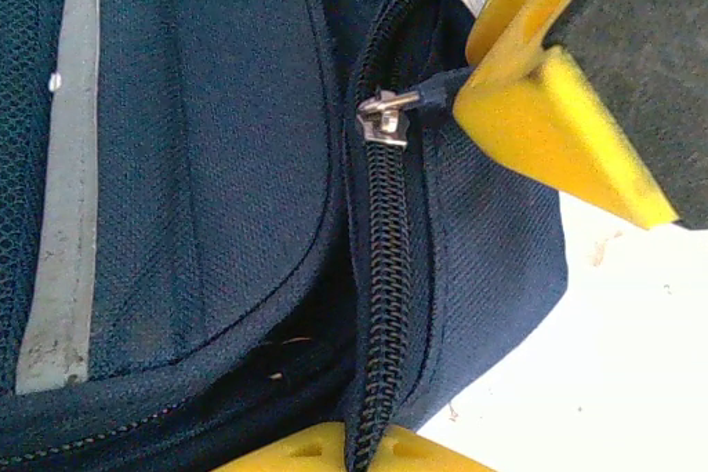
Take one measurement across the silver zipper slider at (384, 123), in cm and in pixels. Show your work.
True size ≈ 1.0 cm
Opposite edges: (381, 142), (390, 91)
Apparent size = sqrt((390 - 381)^2 + (142 - 91)^2) = 52 px
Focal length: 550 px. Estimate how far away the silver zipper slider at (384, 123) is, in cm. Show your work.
Distance from the camera = focal length * true size / apparent size = 550 * 1.0 / 52 = 10.6 cm
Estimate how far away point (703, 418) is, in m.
0.214
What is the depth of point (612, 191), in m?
0.079
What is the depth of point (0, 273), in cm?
8.4
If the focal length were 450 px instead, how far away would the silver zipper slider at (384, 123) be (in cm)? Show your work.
Distance from the camera = focal length * true size / apparent size = 450 * 1.0 / 52 = 8.7 cm
